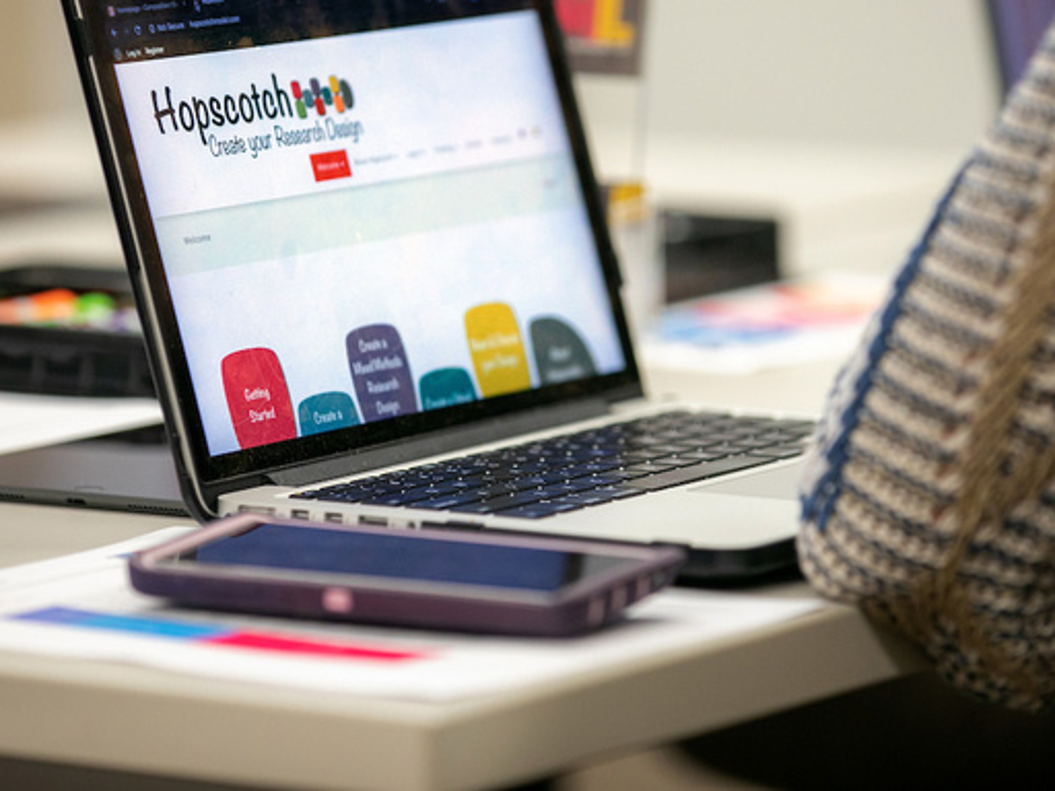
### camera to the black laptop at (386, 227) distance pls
113.5cm

